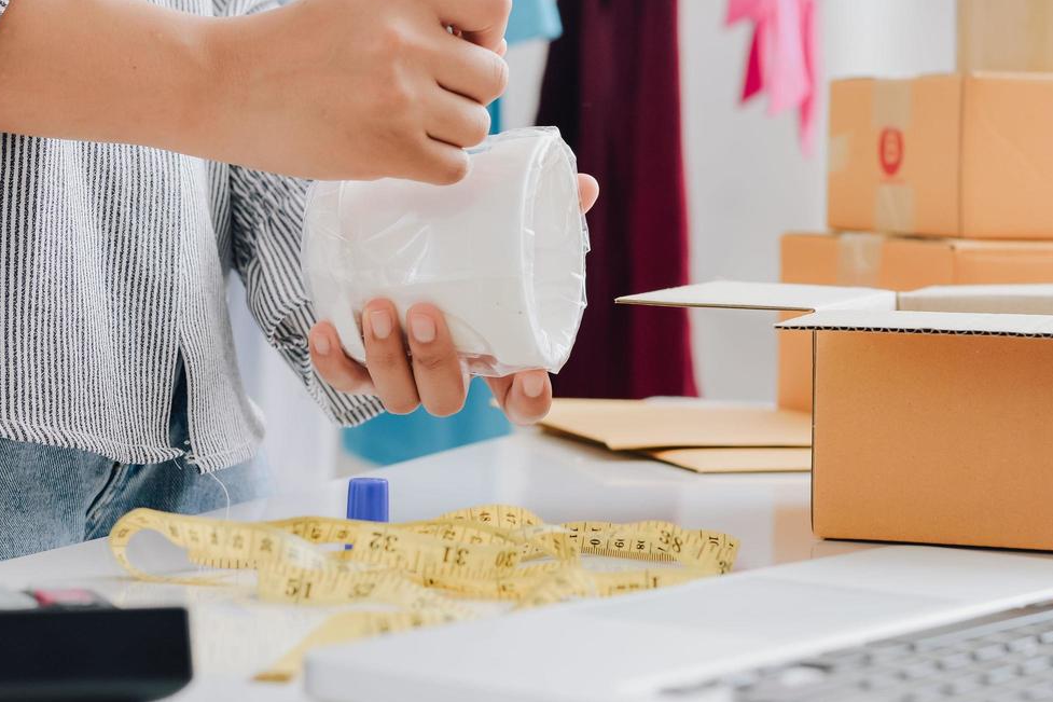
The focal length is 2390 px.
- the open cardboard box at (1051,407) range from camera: 108.3 cm
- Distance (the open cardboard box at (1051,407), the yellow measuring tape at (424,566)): 29.3 cm
